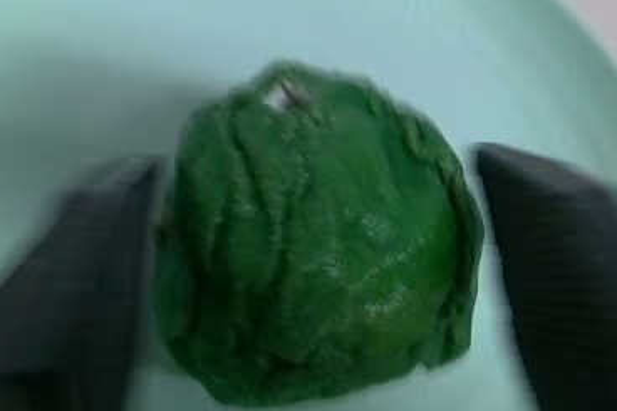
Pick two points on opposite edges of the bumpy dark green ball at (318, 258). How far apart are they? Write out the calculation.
Physical size ≈ 5.0 cm
Opposite edges: (318, 71), (318, 400)
Size in the image = 400 - 71 = 329 px
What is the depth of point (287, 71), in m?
0.109
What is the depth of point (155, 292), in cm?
10.1
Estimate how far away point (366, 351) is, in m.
0.088
